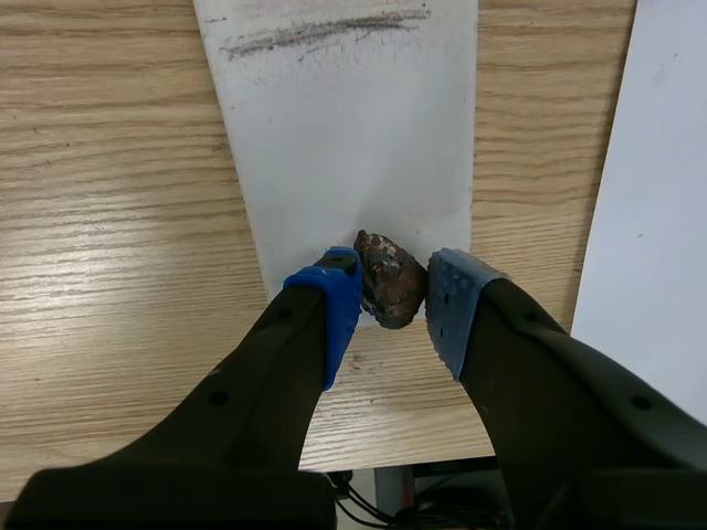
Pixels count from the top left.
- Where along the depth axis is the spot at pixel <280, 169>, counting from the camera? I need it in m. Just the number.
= 0.109
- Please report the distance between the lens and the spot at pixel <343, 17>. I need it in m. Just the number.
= 0.092
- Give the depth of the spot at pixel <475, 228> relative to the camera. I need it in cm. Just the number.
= 13.5
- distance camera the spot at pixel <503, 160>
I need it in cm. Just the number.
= 12.4
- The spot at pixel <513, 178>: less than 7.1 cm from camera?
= No.
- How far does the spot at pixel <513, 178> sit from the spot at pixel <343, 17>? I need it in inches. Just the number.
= 2.6
